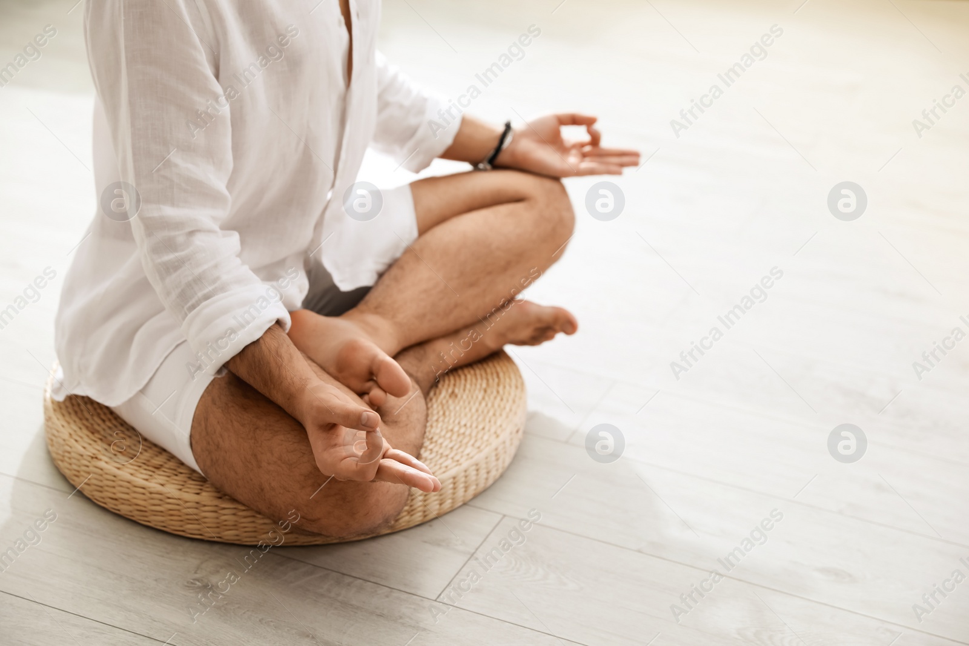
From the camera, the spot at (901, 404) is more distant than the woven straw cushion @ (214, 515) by 0.28 m.
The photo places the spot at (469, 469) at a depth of 1.49 m.
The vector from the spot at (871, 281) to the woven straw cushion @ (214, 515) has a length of 1.00 m.
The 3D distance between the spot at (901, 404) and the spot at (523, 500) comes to 0.50 m.
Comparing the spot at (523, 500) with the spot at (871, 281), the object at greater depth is the spot at (871, 281).
